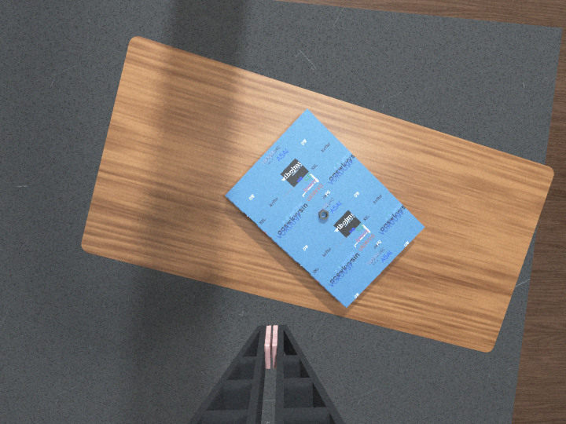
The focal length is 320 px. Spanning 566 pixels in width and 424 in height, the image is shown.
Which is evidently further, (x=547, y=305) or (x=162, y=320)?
(x=547, y=305)

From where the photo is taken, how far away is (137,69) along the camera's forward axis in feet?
1.095

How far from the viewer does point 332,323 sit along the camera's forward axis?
1.235 feet

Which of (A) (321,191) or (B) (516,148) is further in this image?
(B) (516,148)

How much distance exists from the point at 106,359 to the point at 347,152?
1.141 feet

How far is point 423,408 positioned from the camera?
0.396 m

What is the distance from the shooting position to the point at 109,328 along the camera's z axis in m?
0.359

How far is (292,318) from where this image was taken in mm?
373

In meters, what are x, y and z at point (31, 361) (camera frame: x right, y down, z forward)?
(-0.276, 0.164, 0.356)

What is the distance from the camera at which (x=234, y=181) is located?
0.352 m

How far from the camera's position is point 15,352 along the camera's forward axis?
1.162 ft

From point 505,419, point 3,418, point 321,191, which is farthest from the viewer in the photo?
point 505,419

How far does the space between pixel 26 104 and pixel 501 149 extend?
51.3 cm

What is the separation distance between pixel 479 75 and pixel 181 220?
364 mm

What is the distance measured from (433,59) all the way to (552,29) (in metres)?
0.139

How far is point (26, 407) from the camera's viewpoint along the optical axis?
36.1cm

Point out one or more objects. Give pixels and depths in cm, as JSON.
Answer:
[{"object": "book", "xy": [334, 188], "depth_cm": 33.7}, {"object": "nut", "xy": [320, 214], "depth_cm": 33.4}]

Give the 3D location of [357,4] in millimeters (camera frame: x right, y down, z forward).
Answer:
(284, -796, 1243)
